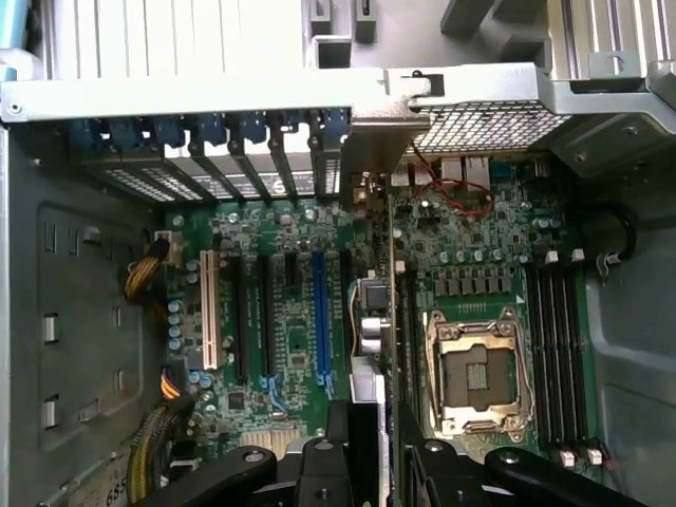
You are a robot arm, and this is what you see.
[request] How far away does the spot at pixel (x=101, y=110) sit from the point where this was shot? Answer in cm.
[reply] Relative to the camera, the spot at pixel (x=101, y=110) sits at a depth of 17.0 cm.
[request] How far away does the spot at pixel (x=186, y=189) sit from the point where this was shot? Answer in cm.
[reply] Relative to the camera, the spot at pixel (x=186, y=189) sits at a depth of 27.9 cm.
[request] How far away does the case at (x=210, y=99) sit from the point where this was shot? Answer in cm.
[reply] Relative to the camera, the case at (x=210, y=99) sits at a depth of 17.2 cm.
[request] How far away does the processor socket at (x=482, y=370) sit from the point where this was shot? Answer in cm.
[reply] Relative to the camera, the processor socket at (x=482, y=370) sits at a depth of 31.6 cm.
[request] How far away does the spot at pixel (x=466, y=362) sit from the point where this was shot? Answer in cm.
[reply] Relative to the camera, the spot at pixel (x=466, y=362) sits at a depth of 31.4 cm.
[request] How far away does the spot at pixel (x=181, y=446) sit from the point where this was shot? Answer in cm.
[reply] Relative to the camera, the spot at pixel (x=181, y=446) sits at a depth of 30.4 cm.
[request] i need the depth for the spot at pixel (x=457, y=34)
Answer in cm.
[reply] Relative to the camera, the spot at pixel (x=457, y=34) sits at a depth of 34.6 cm.
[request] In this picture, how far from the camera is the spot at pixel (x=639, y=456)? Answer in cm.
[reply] Seen from the camera, the spot at pixel (x=639, y=456) lies at a depth of 27.5 cm.
